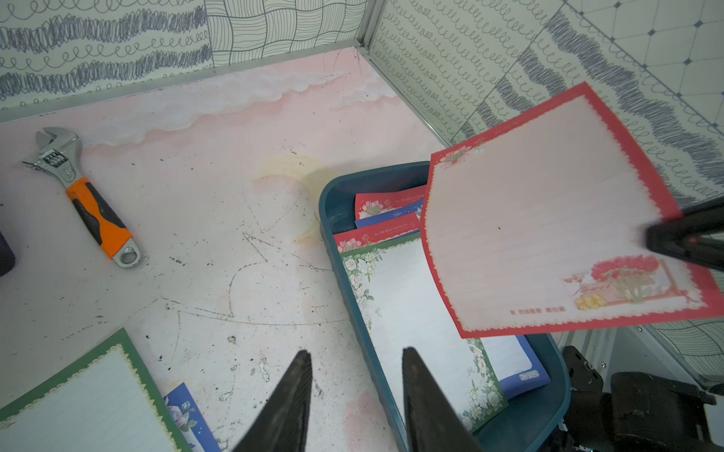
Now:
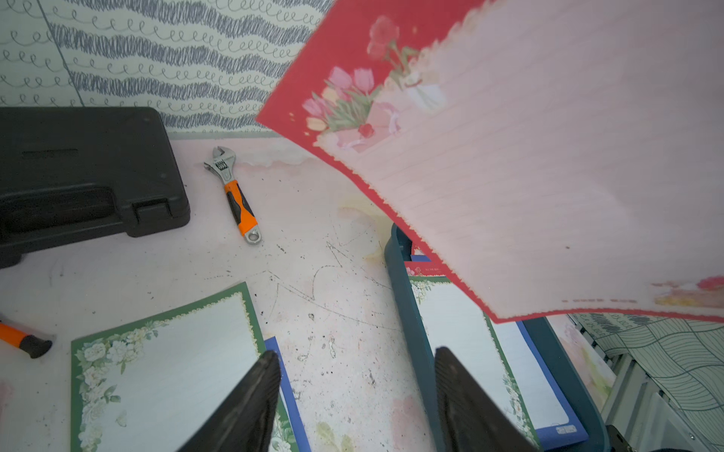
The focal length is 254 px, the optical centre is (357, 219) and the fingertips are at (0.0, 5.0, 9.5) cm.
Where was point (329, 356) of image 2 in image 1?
[261, 382]
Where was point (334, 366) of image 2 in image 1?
[269, 392]
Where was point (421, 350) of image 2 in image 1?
[365, 340]
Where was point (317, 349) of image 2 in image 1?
[245, 378]
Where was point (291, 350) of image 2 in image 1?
[209, 392]
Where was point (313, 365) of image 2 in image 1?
[241, 400]
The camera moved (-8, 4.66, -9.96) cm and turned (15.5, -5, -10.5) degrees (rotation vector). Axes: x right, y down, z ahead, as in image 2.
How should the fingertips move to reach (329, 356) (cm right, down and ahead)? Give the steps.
Same point in image 1: (261, 382)
Lens distortion: small
Without the rotation = (261, 382) rotated by (-15.5, 5, 10.5) degrees = (226, 467)
Shift in y = 467 - 356 = 111 px
Pixels from centre = 467 - 219 = 248 px
Depth = (focal length × move down - pixels from centre × move ahead) / shift = (254 × 4.66 - 248 × (-9.96)) / 111 = (1183.64 - (-2470.08)) / 111 = 3653.72 / 111 = 32.9 cm
Right of the camera ≈ -3.6 cm
Down from the camera ≈ 16.6 cm
From the fingertips = (right, down, depth) - fingertips = (-3.6, 16.6, 32.9) - (0.0, 5.0, 9.5) = (-3.6, 11.6, 23.4) cm
If I closed now, would that point be between the fingertips? no
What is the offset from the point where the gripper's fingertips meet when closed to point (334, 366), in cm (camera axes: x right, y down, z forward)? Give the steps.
Same point in image 1: (269, 392)
Lens distortion: small
Without the rotation = (269, 392) rotated by (-15.5, 5, 10.5) degrees = (231, 485)
Shift in y = 485 - 366 = 119 px
Pixels from centre = 485 - 219 = 266 px
Depth = (focal length × move down - pixels from centre × move ahead) / shift = (254 × 4.66 - 266 × (-9.96)) / 119 = (1183.64 - (-2649.36)) / 119 = 3833 / 119 = 32.2 cm
Right of the camera ≈ -2.9 cm
Down from the camera ≈ 17.4 cm
From the fingertips = (right, down, depth) - fingertips = (-2.9, 17.4, 32.2) - (0.0, 5.0, 9.5) = (-2.9, 12.4, 22.7) cm
If I closed now, would that point be between the fingertips? no
